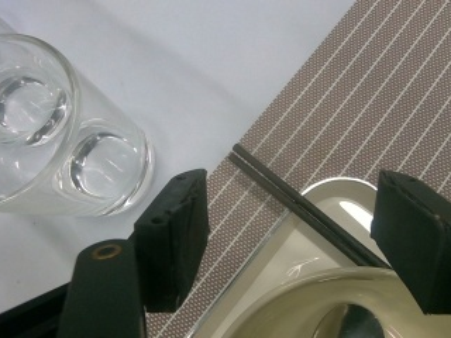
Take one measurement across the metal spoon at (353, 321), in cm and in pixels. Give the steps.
Physical size: about 2.8 cm
Endpoints: (320, 321), (378, 321)
Size in the image = 378 - 320 = 58 px
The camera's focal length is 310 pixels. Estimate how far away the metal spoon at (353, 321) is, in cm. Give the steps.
Depth = focal length * physical size / size in the image = 310 * 2.8 / 58 = 15.0 cm
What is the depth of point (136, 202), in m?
0.193
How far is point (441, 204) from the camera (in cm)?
7.5
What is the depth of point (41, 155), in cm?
20.4
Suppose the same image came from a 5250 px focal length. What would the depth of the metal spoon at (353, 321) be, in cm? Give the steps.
Depth = focal length * physical size / size in the image = 5250 * 2.8 / 58 = 253.4 cm
